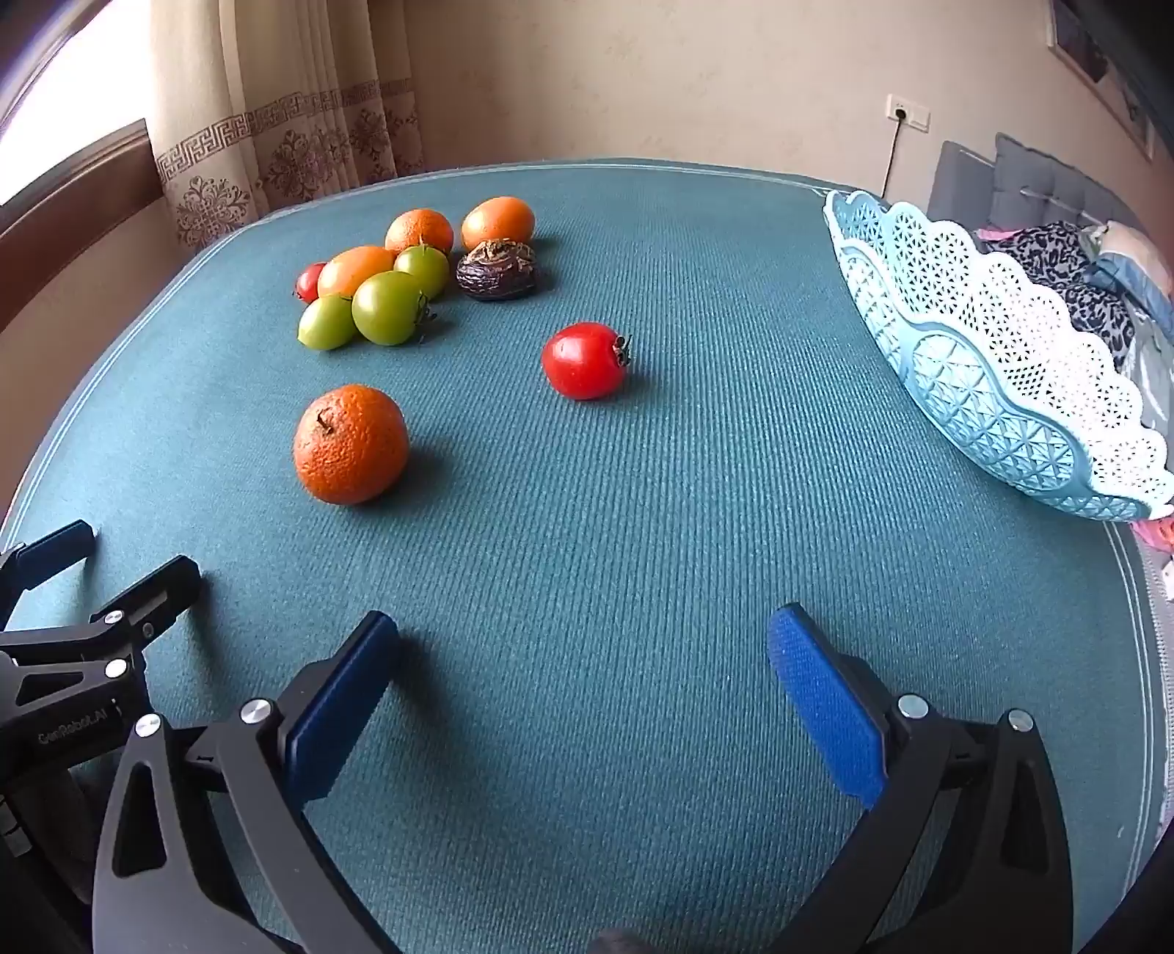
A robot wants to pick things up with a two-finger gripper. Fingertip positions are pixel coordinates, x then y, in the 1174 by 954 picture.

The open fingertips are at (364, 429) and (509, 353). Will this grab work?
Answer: No

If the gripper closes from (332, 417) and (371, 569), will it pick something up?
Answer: Yes

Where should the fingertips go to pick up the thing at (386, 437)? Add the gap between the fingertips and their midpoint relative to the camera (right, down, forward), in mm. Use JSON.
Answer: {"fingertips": [[290, 525], [442, 423]], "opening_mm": 59, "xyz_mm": [-68, -4, 129]}

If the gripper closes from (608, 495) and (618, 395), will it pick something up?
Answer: No

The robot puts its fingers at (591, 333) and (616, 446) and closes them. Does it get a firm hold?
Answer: Yes

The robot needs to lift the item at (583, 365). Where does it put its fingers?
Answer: [[481, 374], [690, 392]]

